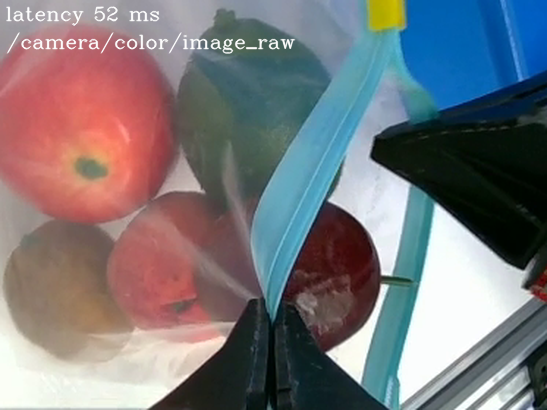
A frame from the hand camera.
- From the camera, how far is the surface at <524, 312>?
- roughly 49.8 cm
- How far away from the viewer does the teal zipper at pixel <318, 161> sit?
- roughly 14.4 cm
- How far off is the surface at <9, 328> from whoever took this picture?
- roughly 30.3 cm
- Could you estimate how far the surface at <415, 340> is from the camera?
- roughly 44.4 cm
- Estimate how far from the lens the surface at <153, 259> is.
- roughly 23.5 cm
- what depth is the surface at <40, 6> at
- roughly 28.5 cm
